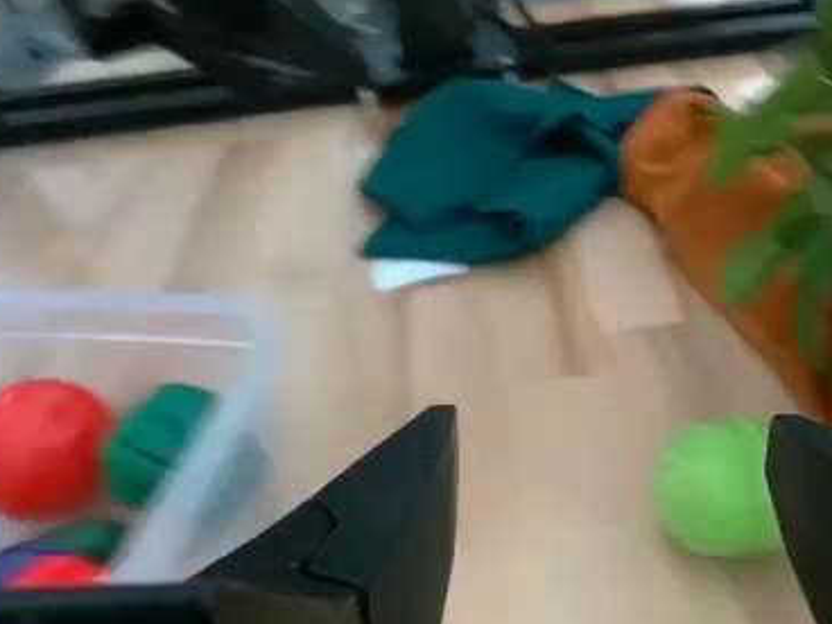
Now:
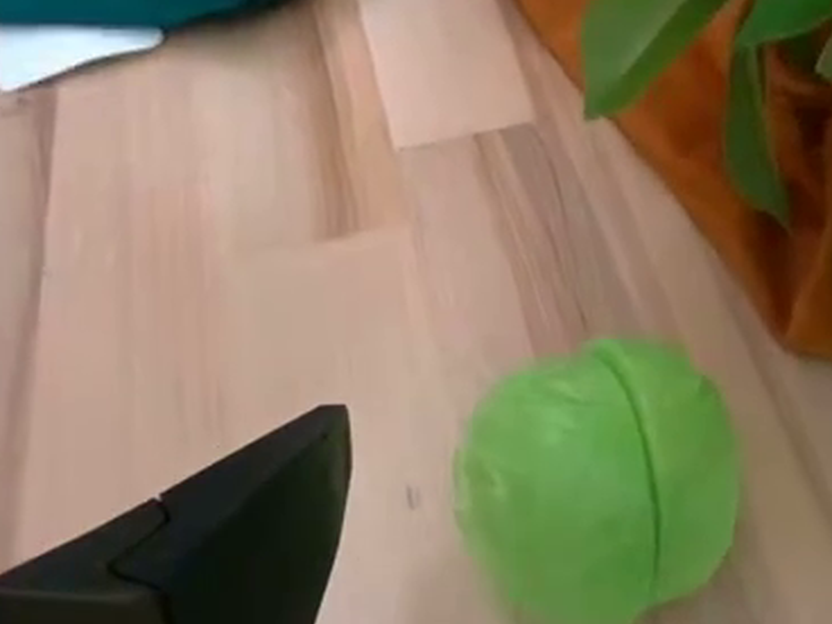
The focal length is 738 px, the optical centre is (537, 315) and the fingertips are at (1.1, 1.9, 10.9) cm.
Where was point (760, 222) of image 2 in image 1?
[818, 379]
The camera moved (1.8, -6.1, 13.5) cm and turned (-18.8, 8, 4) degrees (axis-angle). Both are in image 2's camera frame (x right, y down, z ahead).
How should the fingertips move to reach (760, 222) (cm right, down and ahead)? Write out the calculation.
In image 1: (818, 379)
Lens distortion: small
With the camera's turn undone = (818, 379) rotated by (18.8, -8, -4) degrees = (706, 119)
Disparity in y = 119 − 222 = -103 px
Pixels from centre = 119 − 315 = -196 px
Depth = (focal length × move down − pixels from centre × move ahead) ÷ disparity = (738 × (-6.1) − (-196) × 13.5) ÷ (-103) = (-4501.8 − (-2646)) ÷ (-103) = -1855.8 ÷ (-103) = 18.0 cm
Right of the camera = (x − centre x) × depth ÷ focal length = (760 − 537) × 18.0 ÷ 738 = 5.4 cm
Down from the camera = (y − centre y) × depth ÷ focal length = (222 − 315) × 18.0 ÷ 738 = -2.3 cm
From the fingertips = (right, down, depth) − fingertips = (5.4, -2.3, 18.0) − (1.1, 1.9, 10.9) = (4.3, -4.2, 7.1) cm
Is that point where the fingertips would close? no
